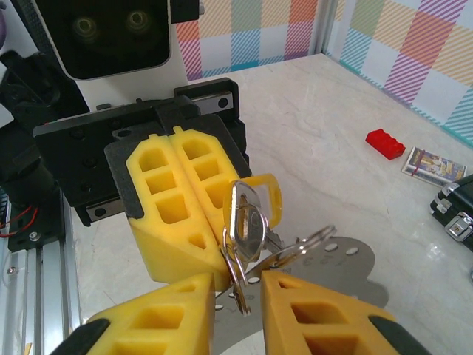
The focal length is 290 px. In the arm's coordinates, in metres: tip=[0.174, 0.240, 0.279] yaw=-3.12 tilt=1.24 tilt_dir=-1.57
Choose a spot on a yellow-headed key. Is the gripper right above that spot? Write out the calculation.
Yellow-headed key: at (261, 199)
Where the gripper would land: (237, 288)
Gap right in the image ≈ 0.010 m
Gap up in the image ≈ 0.031 m
Image right, in the arm's axes = (cos(yaw), sin(yaw)) = (cos(-3.12), sin(-3.12)) = (-1.000, -0.022)
Image up, in the arm's axes = (-sin(yaw), cos(yaw)) = (0.022, -1.000)
Move = gap right · image right + gap up · image up = 0.010 · (-1.000, -0.022) + 0.031 · (0.022, -1.000) = (-0.009, -0.031) m
New position = tip + move = (0.174, 0.240) + (-0.009, -0.031) = (0.165, 0.209) m
Distance to move = √((-0.009)² + (-0.031)²) = 0.032 m
Lined up (within 0.02 m)? 0.032 ≥ 0.02, so no
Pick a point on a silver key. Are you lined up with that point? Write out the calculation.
Silver key: at (247, 222)
Where the gripper would land: (237, 288)
Gap right in the image ≈ 0.003 m
Gap up in the image ≈ 0.016 m
Image right, in the arm's axes = (cos(yaw), sin(yaw)) = (cos(-3.12), sin(-3.12)) = (-1.000, -0.022)
Image up, in the arm's axes = (-sin(yaw), cos(yaw)) = (0.022, -1.000)
Move = gap right · image right + gap up · image up = 0.003 · (-1.000, -0.022) + 0.016 · (0.022, -1.000) = (-0.003, -0.016) m
New position = tip + move = (0.174, 0.240) + (-0.003, -0.016) = (0.171, 0.224) m
Distance to move = √((-0.003)² + (-0.016)²) = 0.016 m
Lined up (within 0.02 m)? 0.016 < 0.02, so yes
